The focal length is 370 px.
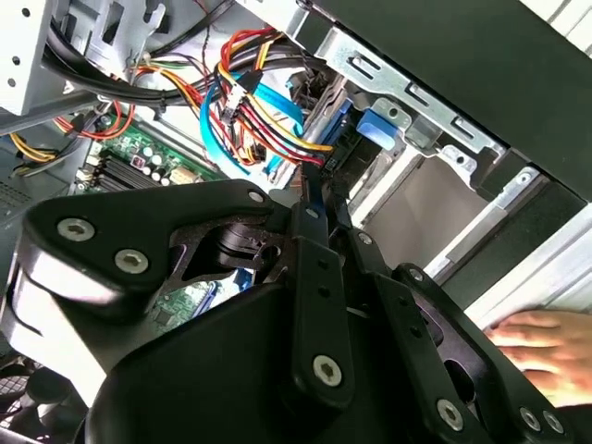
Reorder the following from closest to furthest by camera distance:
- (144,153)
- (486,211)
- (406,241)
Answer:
(486,211), (406,241), (144,153)

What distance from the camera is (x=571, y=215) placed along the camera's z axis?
0.146 m

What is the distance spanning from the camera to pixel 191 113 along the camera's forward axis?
31.0 centimetres

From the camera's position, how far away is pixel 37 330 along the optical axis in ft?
0.238

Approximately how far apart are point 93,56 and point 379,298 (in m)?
0.254

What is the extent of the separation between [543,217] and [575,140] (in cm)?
3.2

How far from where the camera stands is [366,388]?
7.4 cm

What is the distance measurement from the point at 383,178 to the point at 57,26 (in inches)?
6.82

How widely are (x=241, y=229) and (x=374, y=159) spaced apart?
0.082 metres

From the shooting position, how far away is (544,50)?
0.121 metres

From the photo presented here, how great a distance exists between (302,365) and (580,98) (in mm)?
136

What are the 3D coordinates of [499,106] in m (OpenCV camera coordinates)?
(0.074, -0.041, 0.131)

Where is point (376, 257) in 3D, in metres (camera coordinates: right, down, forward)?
(0.027, 0.012, 0.120)

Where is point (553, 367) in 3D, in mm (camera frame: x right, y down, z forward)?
(253, 144, 353)

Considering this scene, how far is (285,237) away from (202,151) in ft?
0.769

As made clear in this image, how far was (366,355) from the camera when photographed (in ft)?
0.269

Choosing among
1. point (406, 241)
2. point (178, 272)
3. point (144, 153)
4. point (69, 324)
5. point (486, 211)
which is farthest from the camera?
point (144, 153)

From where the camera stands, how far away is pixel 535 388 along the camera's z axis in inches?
3.57

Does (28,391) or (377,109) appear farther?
(28,391)

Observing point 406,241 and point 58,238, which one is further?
point 406,241

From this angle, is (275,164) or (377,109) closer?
(377,109)

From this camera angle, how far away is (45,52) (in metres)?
0.189

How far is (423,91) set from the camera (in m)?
0.135
